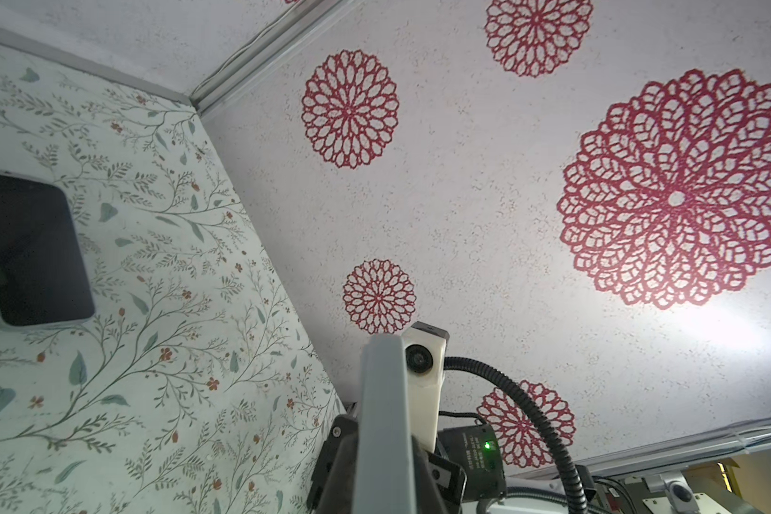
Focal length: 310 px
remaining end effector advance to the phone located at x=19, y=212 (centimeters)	24.8
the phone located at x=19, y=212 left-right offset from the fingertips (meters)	left 0.353
